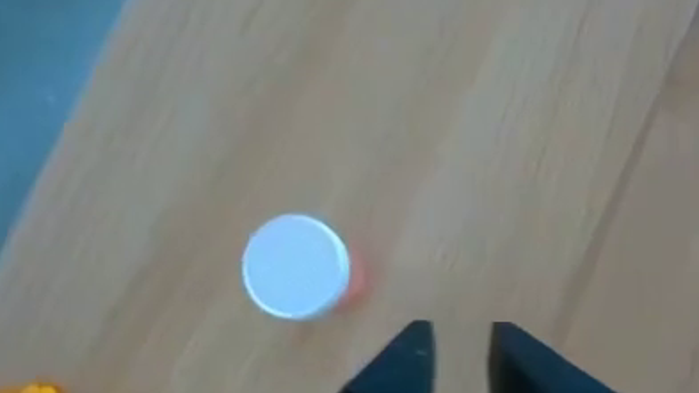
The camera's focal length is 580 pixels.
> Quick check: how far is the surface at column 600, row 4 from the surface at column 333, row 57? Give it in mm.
99
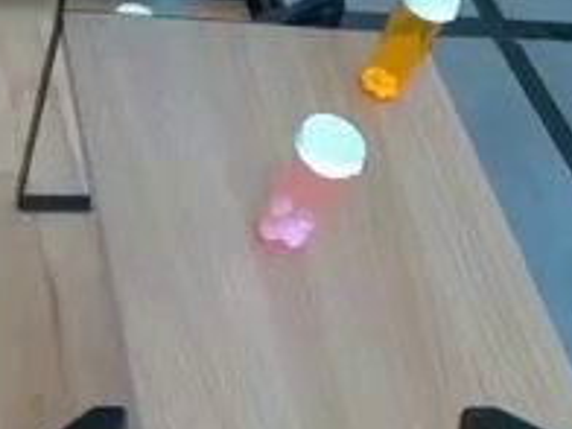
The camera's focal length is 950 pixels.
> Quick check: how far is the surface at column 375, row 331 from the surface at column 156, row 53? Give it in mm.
169
